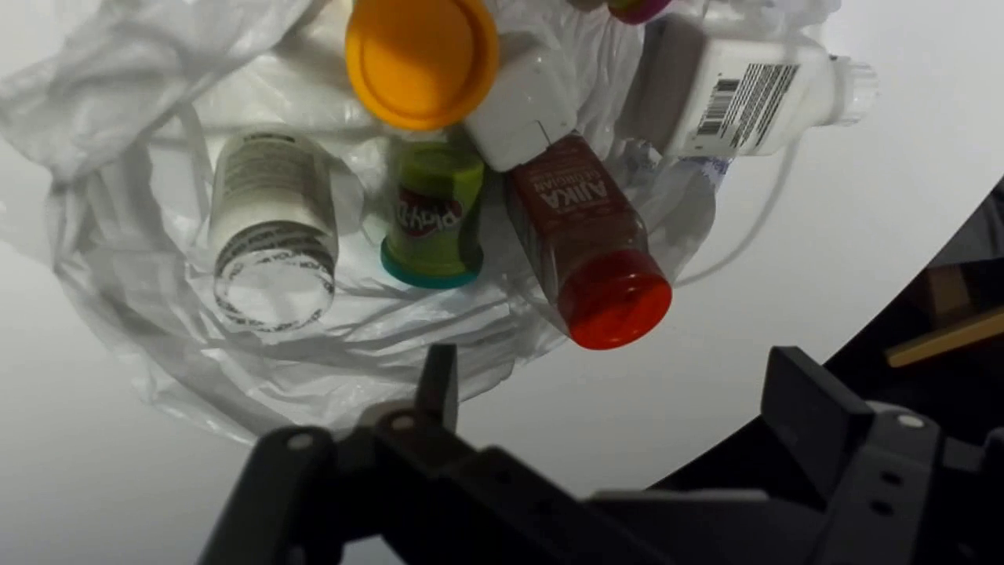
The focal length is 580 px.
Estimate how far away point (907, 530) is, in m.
0.080
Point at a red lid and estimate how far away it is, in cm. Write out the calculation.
Pixel: (615, 297)
Opposite edges: (567, 323), (663, 275)
Size in pixels = √((663 − 567)² + (323 − 275)²) = 107 px
Actual size ≈ 4.1 cm
Depth = focal length × actual size ÷ size in pixels = 580 × 4.1 ÷ 107 = 22.2 cm
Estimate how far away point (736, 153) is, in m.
0.284
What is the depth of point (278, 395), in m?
0.271
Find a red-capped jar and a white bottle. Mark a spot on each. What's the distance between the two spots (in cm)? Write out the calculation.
Red-capped jar: at (576, 220), depth ≈ 23.7 cm
White bottle: at (740, 89), depth ≈ 25.9 cm
Offset across the image ≈ 9.8 cm
Depth offset = 25.9 − 23.7 = 2.2 cm
Total distance = √(offset across the image² + depth offset²) = √(9.8² + 2.2²) = 10.0 cm
